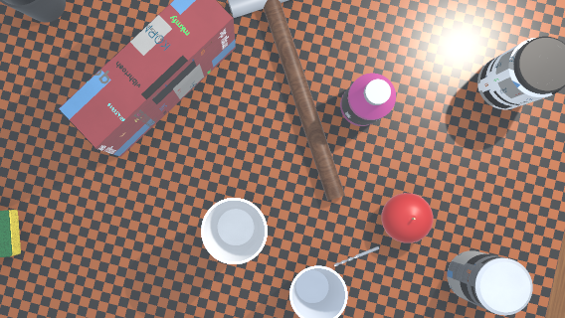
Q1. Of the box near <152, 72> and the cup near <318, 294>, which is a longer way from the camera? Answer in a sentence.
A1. Of the box near <152, 72> and the cup near <318, 294>, the one sitting further away is the cup.

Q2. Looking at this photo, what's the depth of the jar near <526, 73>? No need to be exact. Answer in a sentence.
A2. The estimated depth of the jar near <526, 73> from the camera is 82 cm.

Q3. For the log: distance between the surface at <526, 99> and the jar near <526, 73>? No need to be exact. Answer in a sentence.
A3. The Euclidean distance from the surface at <526, 99> to the jar near <526, 73> measures 5 cm.

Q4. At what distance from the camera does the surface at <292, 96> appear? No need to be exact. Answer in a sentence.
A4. The surface at <292, 96> has a depth from the camera of 93 cm.

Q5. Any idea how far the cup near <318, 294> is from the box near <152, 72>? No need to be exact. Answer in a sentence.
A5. The actual distance between the cup near <318, 294> and the box near <152, 72> is close to 38 cm.

